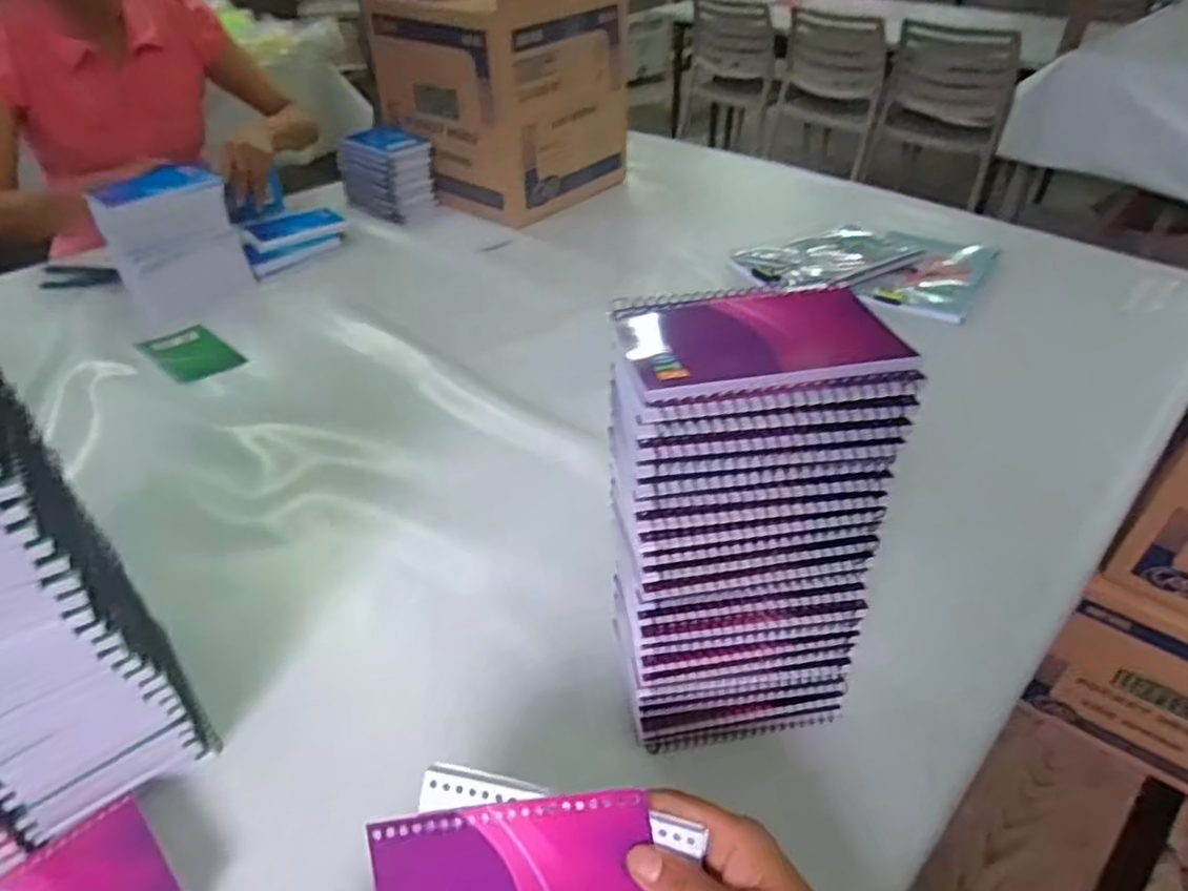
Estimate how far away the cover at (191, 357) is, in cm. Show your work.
Opposite edges: (137, 346), (246, 362)
True size ≈ 12.8 cm
Apparent size = √((246 - 137)² + (362 - 346)²) = 110 px
Focal length ≈ 720 px
Depth = focal length · true size / apparent size = 720 · 12.8 / 110 = 83.8 cm
